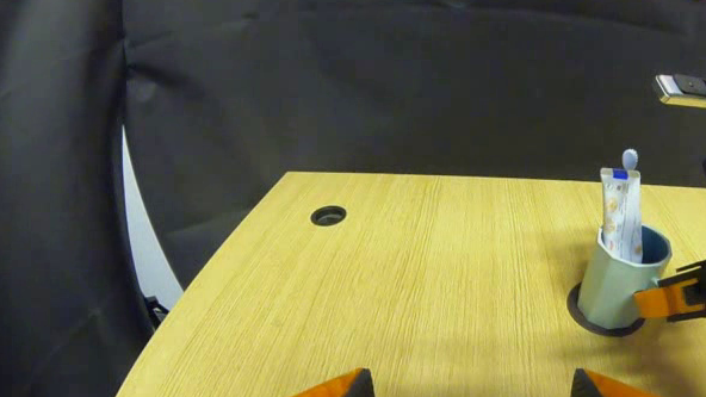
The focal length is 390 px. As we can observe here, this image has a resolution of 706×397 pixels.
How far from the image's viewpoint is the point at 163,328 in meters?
0.432

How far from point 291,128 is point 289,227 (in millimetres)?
203

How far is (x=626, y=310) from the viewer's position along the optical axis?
286 millimetres

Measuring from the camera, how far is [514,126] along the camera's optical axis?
21.31 inches

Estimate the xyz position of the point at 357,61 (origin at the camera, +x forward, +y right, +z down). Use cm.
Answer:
(56.0, -0.5, -23.9)

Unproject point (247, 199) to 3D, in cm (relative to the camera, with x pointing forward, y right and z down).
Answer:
(75.3, -21.5, 0.1)

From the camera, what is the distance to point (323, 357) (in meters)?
0.367

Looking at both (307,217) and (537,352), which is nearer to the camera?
(537,352)

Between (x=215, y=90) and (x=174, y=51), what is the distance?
0.419 feet

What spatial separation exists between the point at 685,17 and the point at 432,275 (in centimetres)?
56.1

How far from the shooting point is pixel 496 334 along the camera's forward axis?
0.346m

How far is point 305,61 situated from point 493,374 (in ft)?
1.833

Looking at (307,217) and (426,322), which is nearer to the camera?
(426,322)

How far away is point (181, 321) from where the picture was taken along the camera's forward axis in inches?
17.26

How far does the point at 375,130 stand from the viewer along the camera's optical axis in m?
0.622

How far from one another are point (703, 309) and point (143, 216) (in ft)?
2.886

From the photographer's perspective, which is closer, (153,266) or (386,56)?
(386,56)

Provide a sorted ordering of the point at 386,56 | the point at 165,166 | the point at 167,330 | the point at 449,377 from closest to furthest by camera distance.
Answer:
1. the point at 449,377
2. the point at 167,330
3. the point at 386,56
4. the point at 165,166

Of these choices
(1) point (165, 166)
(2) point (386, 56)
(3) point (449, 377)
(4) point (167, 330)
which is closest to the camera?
(3) point (449, 377)

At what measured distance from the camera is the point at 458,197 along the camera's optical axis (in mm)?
580

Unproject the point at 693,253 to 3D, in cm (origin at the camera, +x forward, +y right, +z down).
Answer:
(37.0, 46.7, 8.7)

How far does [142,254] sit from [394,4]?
755 mm

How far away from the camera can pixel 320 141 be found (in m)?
0.664
